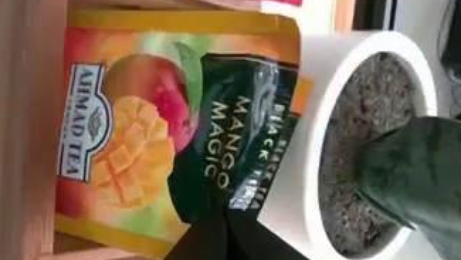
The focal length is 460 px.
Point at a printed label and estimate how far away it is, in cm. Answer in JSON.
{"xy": [87, 127], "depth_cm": 12.5}
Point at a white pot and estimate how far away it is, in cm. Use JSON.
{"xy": [336, 53], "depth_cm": 15.3}
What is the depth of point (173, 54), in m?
0.12
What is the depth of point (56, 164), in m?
0.12
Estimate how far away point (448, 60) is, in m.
2.32
